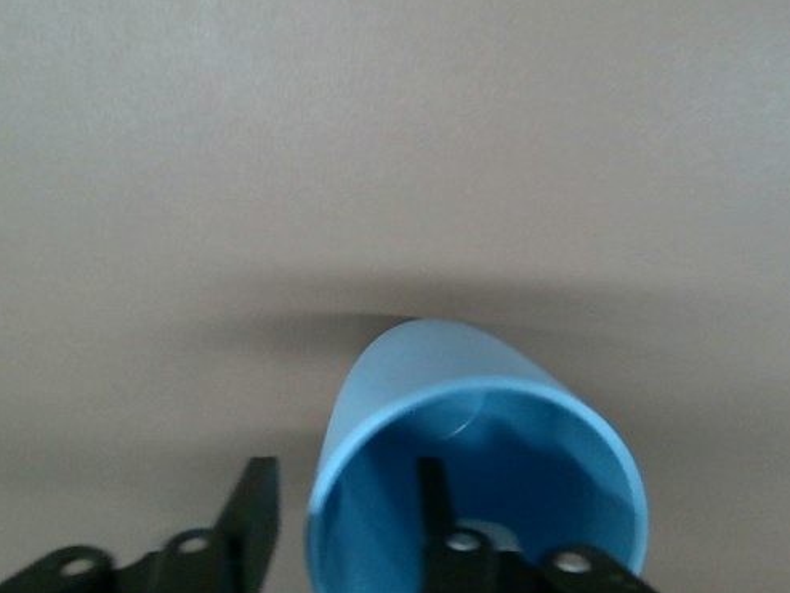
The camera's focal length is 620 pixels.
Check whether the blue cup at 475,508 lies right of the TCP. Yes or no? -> yes
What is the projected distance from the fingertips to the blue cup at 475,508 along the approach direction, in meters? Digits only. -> 0.040
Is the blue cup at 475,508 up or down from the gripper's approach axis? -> down
